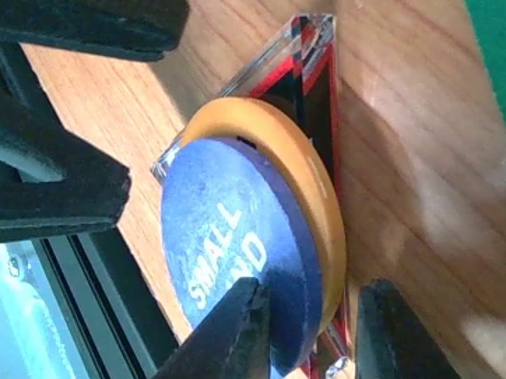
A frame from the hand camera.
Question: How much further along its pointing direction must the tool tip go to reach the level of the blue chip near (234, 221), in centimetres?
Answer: 0.8 centimetres

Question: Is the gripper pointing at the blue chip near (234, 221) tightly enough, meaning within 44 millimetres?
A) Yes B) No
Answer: A

